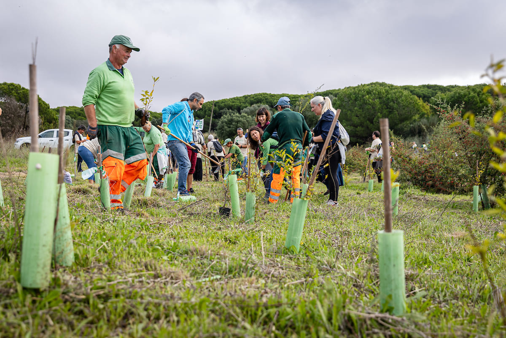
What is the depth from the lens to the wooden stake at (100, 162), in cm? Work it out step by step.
Edge pixels: (98, 146), (100, 184)
Physical size across the view: about 38.4 cm
Size in pixels = sqrt((100 - 98)^2 + (184 - 146)^2) = 38 px
Focal length: about 310 px
Depth = focal length * physical size / size in pixels = 310 * 38.4 / 38 = 313.3 cm
